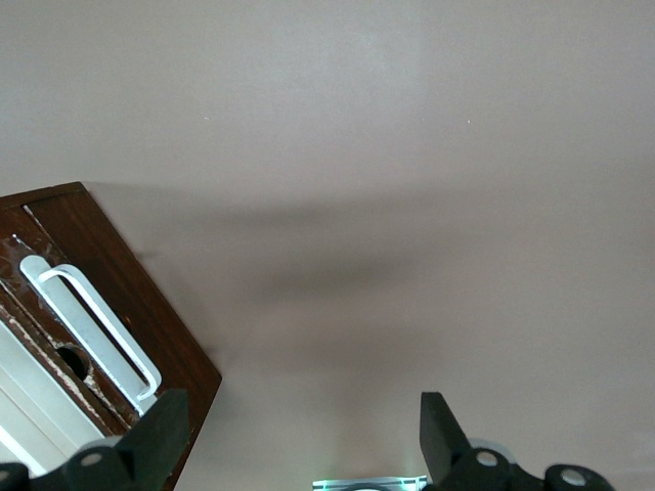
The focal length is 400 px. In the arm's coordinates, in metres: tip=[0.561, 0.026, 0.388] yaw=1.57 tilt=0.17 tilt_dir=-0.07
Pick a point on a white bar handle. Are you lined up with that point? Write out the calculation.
White bar handle: at (97, 326)
Going straight down, the gripper lands at: (322, 194)
Gap right in the picture ≈ -0.240 m
Gap up in the picture ≈ -0.108 m
Picture right, in the arm's axes = (cos(yaw), sin(yaw)) = (cos(1.57), sin(1.57)) = (0.001, 1.000)
Picture up, in the arm's axes = (-sin(yaw), cos(yaw)) = (-1.000, 0.001)
Move = gap right × picture right + gap up × picture up = -0.240 × (0.001, 1.000) + (-0.108) × (-1.000, 0.001) = (0.108, -0.240) m
Target = tip + move = (0.561, 0.026) + (0.108, -0.240) = (0.669, -0.214) m
Distance to move = √(0.108² + (-0.240)²) = 0.263 m
Lined up (within 0.02 m)? 0.263 ≥ 0.02, so no
